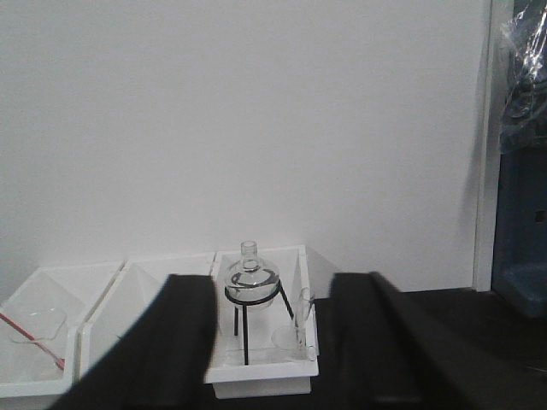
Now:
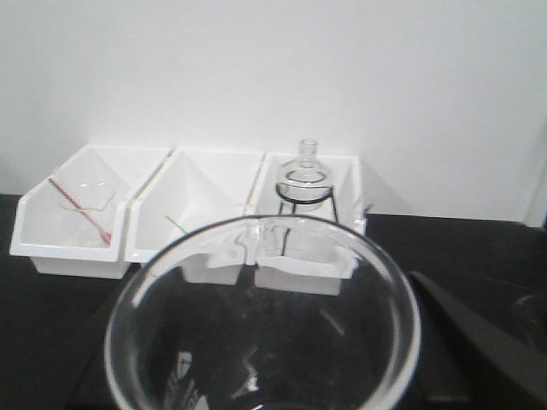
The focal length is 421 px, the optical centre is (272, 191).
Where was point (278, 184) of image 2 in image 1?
[226, 288]
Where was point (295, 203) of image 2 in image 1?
[245, 305]
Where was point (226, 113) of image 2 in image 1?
[173, 221]
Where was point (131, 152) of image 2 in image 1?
[83, 271]
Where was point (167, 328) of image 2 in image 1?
out of view
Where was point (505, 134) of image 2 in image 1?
[432, 208]
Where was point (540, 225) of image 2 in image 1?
[488, 289]
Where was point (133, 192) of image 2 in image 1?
[84, 315]
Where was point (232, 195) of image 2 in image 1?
hidden
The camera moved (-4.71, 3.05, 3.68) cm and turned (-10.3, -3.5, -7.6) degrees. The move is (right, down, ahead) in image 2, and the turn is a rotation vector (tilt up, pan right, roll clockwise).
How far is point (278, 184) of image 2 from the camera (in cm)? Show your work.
Match in image 1: (226, 288)
Lens distortion: small
Corrected for the turn = (226, 288) rotated by (10.3, 3.5, 7.6) degrees = (246, 206)
Shift in x = 246 - 278 = -32 px
Pixels from centre = 246 - 272 = -26 px
Depth = (focal length · move right - pixels from centre · move ahead) / shift = (421 · (-4.71) - (-26) · 3.68) / (-32) = (-1982.91 - (-95.68)) / (-32) = -1887.23 / (-32) = 59.0 cm
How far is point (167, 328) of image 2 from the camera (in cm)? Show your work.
Match in image 1: out of view, so can't triangulate
Depth by eye ≈ 10.7 cm
